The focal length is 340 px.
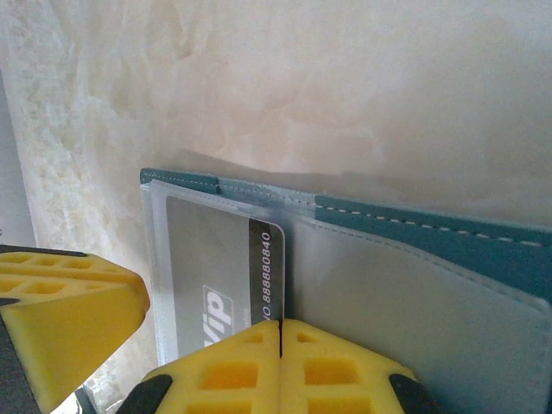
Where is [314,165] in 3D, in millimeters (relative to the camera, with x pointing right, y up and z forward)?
(9, 10, 85)

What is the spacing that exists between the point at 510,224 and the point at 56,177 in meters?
0.356

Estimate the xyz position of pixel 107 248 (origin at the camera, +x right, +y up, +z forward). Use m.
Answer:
(-0.116, -0.029, 0.234)

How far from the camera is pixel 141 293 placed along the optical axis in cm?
12.5

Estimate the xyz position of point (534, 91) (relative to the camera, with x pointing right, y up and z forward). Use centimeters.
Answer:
(3.9, 1.7, 5.1)

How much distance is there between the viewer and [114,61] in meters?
0.166

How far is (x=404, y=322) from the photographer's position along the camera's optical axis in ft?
0.226

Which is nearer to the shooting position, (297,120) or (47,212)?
(297,120)

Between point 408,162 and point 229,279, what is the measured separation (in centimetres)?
6.9

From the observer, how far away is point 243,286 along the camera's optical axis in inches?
4.18

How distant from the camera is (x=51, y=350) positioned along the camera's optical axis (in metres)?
0.099

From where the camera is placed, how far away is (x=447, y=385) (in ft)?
0.211

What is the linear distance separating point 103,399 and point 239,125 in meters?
0.374

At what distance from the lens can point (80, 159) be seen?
9.48 inches

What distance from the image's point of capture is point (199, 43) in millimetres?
111

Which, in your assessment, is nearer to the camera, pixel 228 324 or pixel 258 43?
pixel 258 43

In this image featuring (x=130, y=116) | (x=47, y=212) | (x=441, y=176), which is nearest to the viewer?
(x=441, y=176)

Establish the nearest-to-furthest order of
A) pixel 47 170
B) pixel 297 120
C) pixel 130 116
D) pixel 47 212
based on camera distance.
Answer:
pixel 297 120
pixel 130 116
pixel 47 170
pixel 47 212

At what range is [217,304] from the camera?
0.120 metres

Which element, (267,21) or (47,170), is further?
(47,170)

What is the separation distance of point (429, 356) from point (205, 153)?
92mm

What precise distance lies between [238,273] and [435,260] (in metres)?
0.061

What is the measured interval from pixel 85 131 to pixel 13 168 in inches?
16.42
